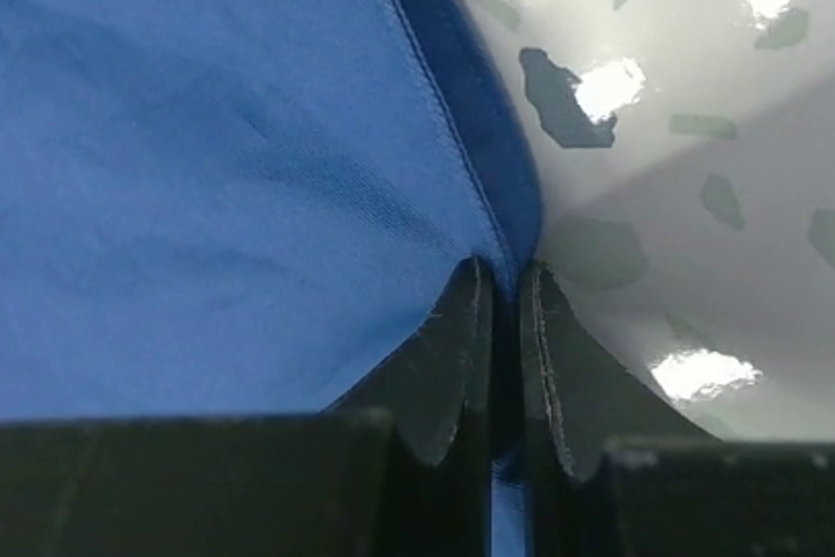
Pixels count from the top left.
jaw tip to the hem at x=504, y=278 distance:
1.0 cm
